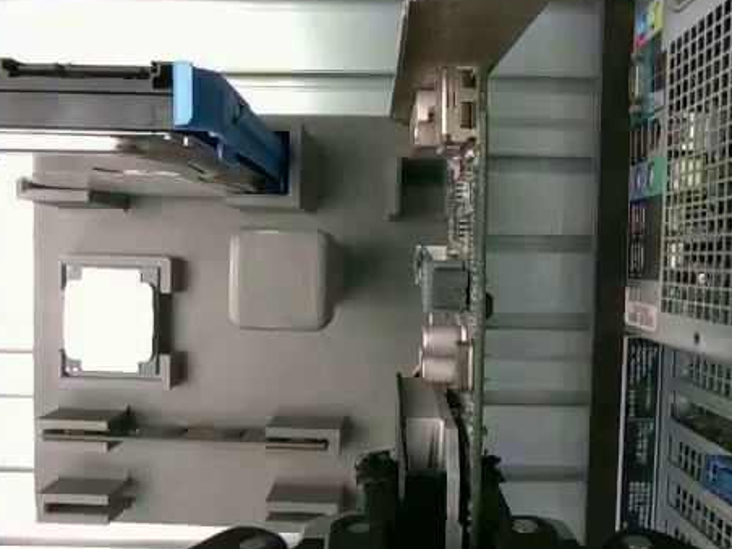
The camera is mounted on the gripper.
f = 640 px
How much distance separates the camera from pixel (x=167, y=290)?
Approx. 31.3 cm.
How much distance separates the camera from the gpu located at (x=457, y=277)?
Approx. 13.9 cm.
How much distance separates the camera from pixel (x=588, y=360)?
Approx. 31.1 cm.
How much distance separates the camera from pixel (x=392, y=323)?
Approx. 32.1 cm.
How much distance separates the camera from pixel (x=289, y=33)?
Approx. 32.4 cm.
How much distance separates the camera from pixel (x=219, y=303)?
Approx. 32.4 cm.
